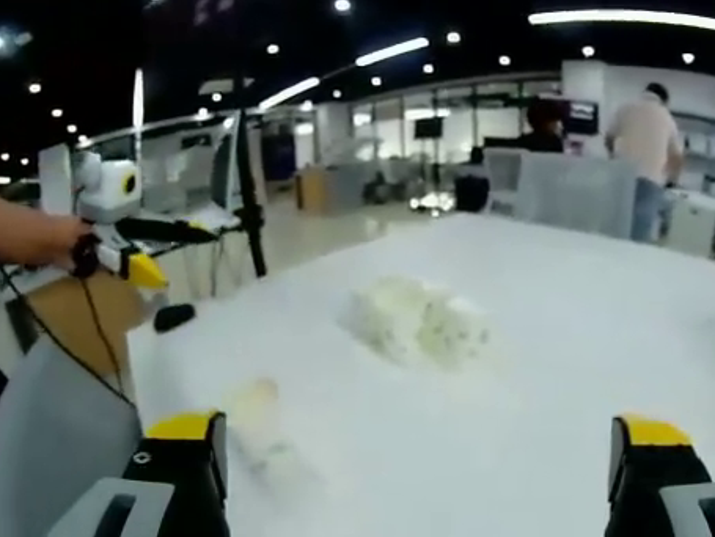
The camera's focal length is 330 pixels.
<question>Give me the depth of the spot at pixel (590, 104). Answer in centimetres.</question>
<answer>It's roughly 212.1 centimetres from the lens.</answer>
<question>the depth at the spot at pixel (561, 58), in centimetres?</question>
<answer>Around 362.4 centimetres.</answer>
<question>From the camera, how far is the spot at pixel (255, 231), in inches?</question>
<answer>Around 34.2 inches.</answer>
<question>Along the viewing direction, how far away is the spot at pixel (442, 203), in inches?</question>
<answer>The camera is 193.3 inches from the spot at pixel (442, 203).</answer>
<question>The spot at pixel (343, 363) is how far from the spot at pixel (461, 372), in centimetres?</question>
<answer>Approximately 15.5 centimetres.</answer>
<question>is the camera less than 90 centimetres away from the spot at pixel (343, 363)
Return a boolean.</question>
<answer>true</answer>
